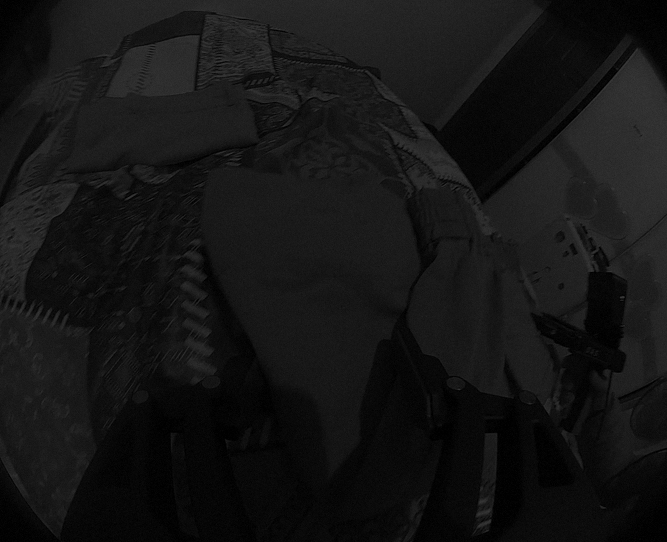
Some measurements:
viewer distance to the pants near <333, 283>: 12.4 centimetres
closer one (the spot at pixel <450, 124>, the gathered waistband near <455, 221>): the gathered waistband near <455, 221>
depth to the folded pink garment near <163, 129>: 23.5 centimetres
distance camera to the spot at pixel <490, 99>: 150.6 centimetres
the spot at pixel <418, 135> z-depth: 43.0 centimetres
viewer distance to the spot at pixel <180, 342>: 10.8 centimetres
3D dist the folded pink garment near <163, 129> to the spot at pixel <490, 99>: 235.0 centimetres
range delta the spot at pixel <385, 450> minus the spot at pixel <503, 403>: 2.1 centimetres
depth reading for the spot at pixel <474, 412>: 5.8 centimetres
